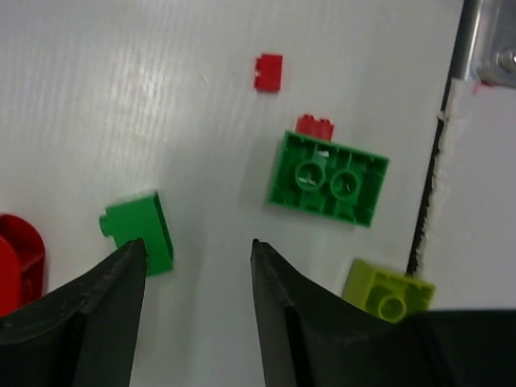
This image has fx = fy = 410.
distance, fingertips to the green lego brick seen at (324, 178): 66 mm.
